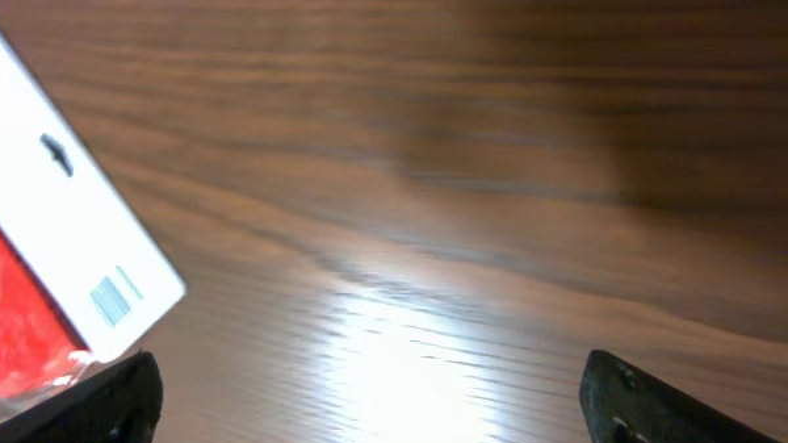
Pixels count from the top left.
fingertips to the label at (62, 216) along approach axis (centimeters) ... 12.4
the label at (62, 216) horizontal offset from tool tip (centimeters; positive means right) ... -15.3
